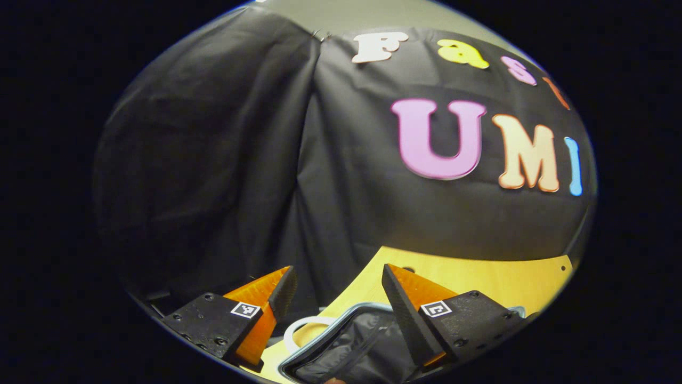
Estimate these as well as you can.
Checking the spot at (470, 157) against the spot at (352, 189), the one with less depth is the spot at (470, 157).
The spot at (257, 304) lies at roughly 7.1 centimetres from the camera.
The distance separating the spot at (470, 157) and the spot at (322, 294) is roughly 107.5 centimetres.
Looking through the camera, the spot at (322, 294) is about 86.6 centimetres away.
